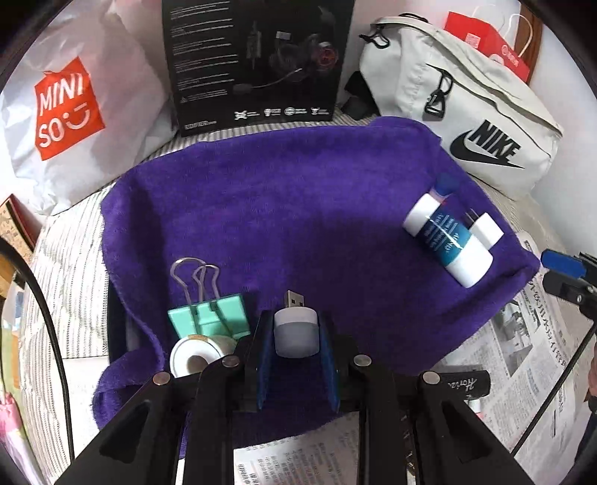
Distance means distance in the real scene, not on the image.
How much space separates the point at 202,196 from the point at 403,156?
21.5 centimetres

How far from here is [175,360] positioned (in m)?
0.085

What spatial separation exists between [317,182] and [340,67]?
0.175 metres

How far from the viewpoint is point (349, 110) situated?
29.5 cm

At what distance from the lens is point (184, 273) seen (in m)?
0.141

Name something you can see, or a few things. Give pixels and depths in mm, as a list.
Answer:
- mint binder clip (209,310): 112 mm
- white tape roll (198,356): 88 mm
- small USB plug-in light (296,330): 106 mm
- purple towel (299,209): 176 mm

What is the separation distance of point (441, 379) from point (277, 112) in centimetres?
30.6

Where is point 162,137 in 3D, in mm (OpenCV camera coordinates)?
(-162, -150, 217)

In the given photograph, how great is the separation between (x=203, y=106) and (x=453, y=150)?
12.65 inches

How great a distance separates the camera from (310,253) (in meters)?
0.156

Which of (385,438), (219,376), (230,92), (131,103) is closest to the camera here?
(385,438)

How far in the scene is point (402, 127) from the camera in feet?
0.708

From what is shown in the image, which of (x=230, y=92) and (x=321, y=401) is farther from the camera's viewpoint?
(x=230, y=92)

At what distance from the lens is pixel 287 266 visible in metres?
0.150

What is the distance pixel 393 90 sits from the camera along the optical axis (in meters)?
0.220

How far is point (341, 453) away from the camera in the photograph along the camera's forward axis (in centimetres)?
9.5

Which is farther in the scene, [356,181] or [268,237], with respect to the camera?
[356,181]

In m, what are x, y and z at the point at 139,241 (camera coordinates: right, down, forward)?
(-0.106, -0.012, 0.130)
